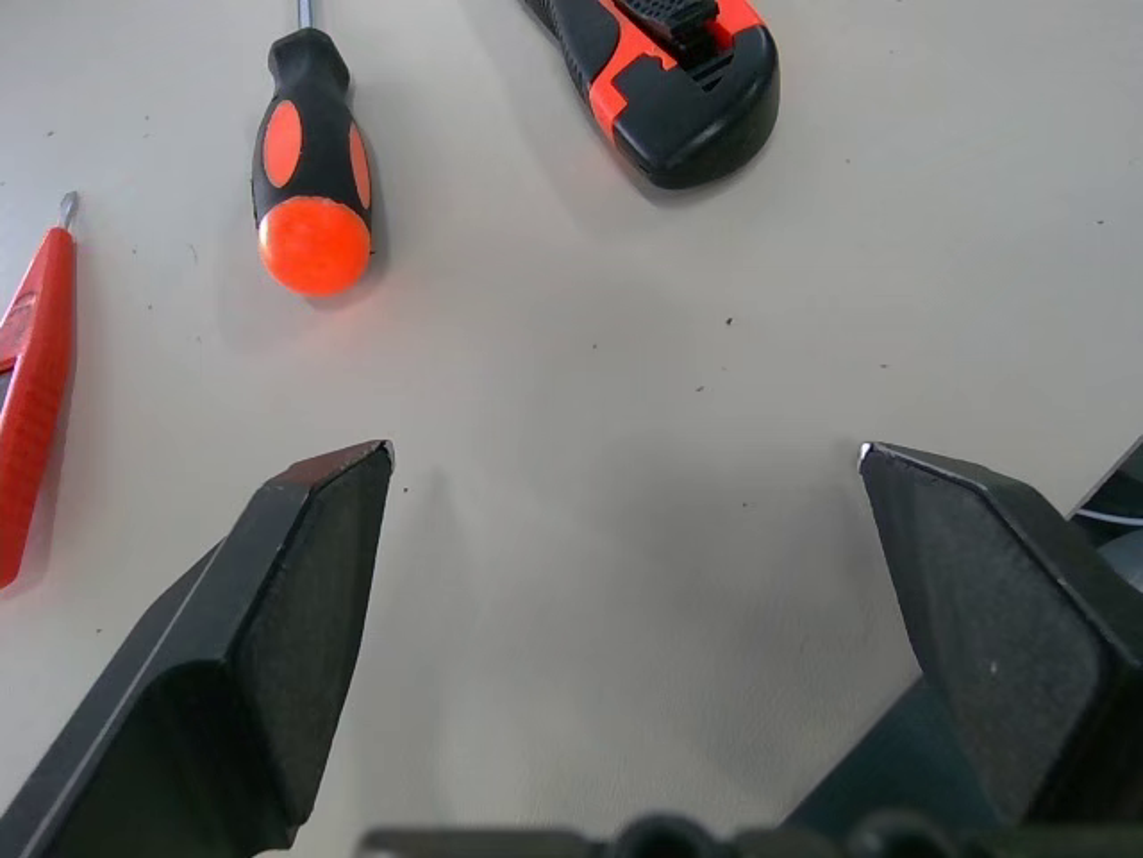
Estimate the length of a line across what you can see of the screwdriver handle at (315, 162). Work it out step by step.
Real size ≈ 2.4 cm
Edges: (252, 162), (368, 162)
Size in pixels = 368 − 252 = 116 px
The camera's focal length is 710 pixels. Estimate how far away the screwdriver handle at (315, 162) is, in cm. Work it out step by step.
Distance from the camera = focal length × real size ÷ size in pixels = 710 × 2.4 ÷ 116 = 14.7 cm
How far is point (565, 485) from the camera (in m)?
0.121
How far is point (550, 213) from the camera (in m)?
0.145
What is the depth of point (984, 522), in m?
0.073
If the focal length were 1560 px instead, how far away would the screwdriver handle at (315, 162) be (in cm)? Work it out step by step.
Distance from the camera = focal length × real size ÷ size in pixels = 1560 × 2.4 ÷ 116 = 32.3 cm
